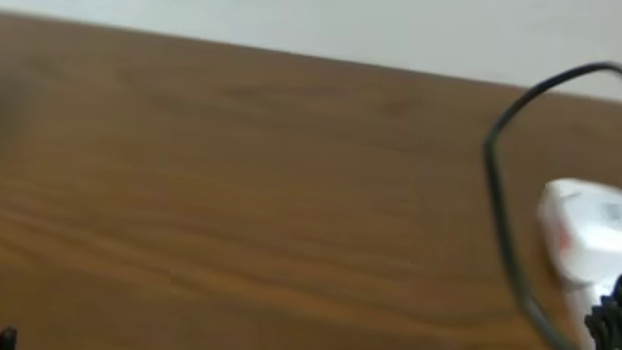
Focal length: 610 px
(1) The spot at (x=75, y=262) or the spot at (x=178, y=189), which one's closer?
Solution: The spot at (x=75, y=262).
(2) For the spot at (x=94, y=103) and the spot at (x=32, y=251), how much farther from the camera is the first? (in m)
Solution: Around 0.143 meters.
(3) State how much farther from the camera the spot at (x=302, y=45) is than the spot at (x=488, y=294). (in m)
Solution: Around 0.272 meters.
(4) is the spot at (x=205, y=6) further away than 0.47 meters from cam
Answer yes or no.
Solution: Yes.
